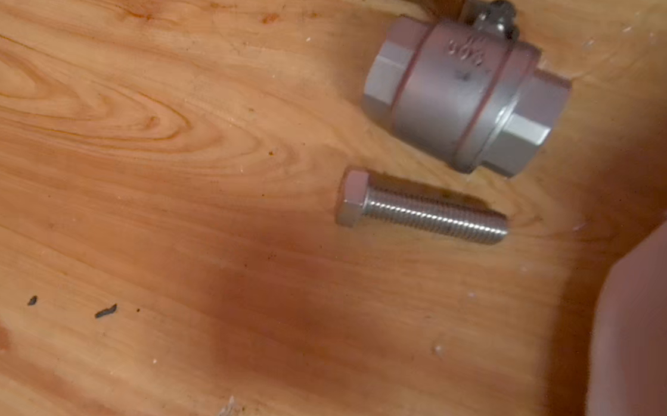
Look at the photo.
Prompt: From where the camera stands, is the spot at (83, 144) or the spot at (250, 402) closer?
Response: spot at (250, 402)

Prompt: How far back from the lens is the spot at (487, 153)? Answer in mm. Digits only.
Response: 159

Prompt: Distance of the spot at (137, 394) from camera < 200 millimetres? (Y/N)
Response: Y

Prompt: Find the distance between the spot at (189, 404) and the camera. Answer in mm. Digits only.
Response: 153

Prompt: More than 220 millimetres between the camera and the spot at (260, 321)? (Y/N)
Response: N

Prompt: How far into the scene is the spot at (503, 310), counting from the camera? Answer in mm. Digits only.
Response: 172

